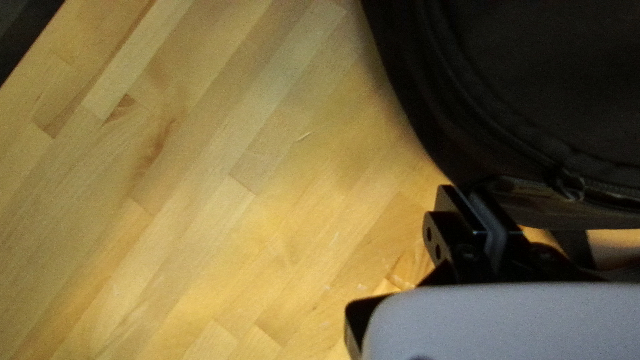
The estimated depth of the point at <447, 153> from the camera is 226 mm.
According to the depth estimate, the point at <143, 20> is 293 mm from the camera.
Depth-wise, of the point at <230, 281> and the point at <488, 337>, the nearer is the point at <488, 337>.
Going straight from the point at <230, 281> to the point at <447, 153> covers 180 mm.
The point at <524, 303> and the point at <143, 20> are 333 mm apart.
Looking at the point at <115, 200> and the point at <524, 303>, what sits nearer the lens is the point at <524, 303>.
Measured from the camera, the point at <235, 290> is 263 mm away.
